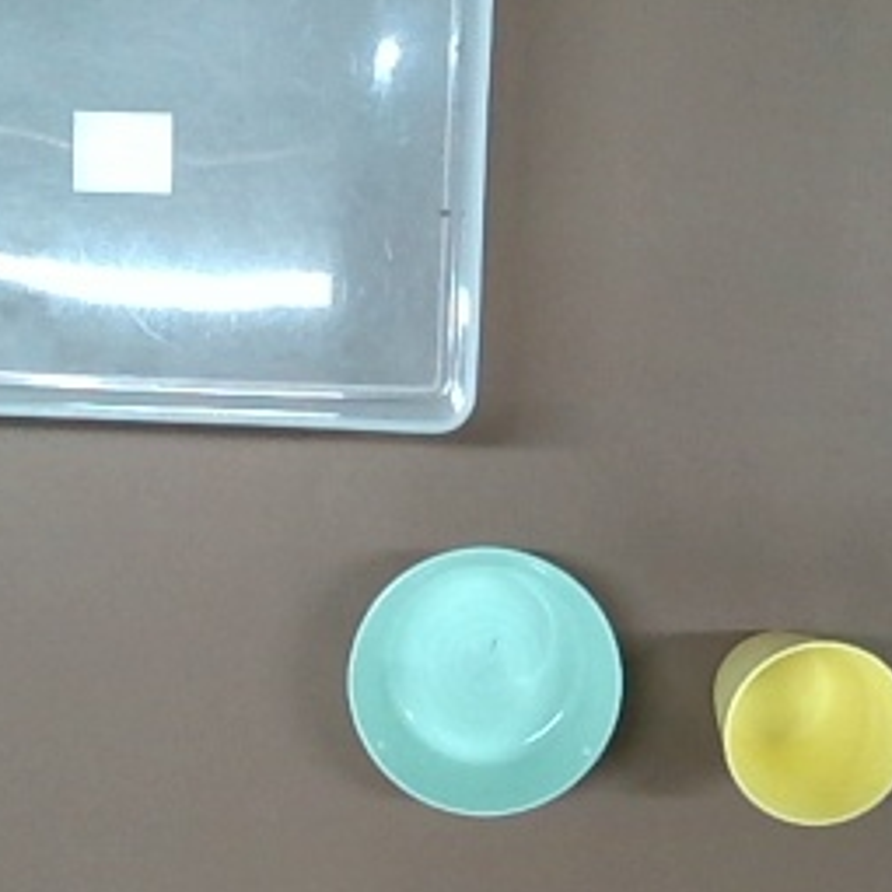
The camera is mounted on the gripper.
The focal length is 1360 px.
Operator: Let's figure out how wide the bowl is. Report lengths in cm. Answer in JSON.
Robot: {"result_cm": 12}
